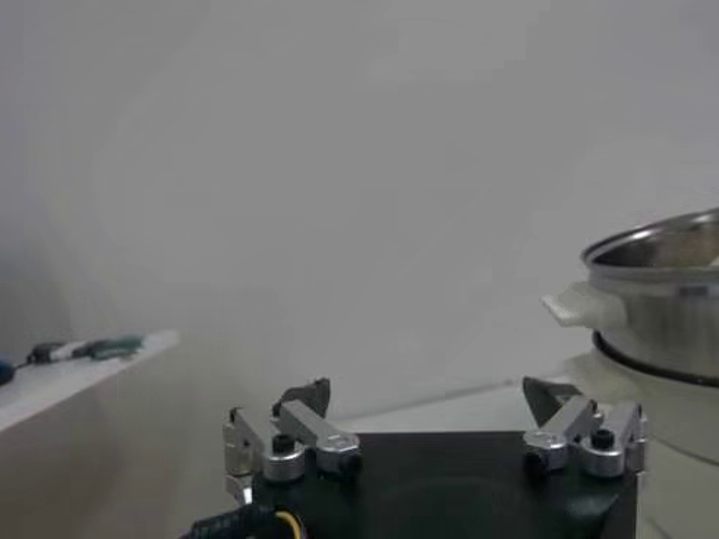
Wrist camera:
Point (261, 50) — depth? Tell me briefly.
It's 70.9 cm away.
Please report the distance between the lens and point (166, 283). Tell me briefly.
The depth is 77.7 cm.
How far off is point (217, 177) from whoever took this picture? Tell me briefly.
74.4 cm.
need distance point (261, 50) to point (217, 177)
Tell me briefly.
About 19.5 cm.
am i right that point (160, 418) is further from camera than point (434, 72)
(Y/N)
Y.
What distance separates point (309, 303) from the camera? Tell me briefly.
Its depth is about 74.9 cm.
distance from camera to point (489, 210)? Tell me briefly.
About 69.2 cm from the camera.
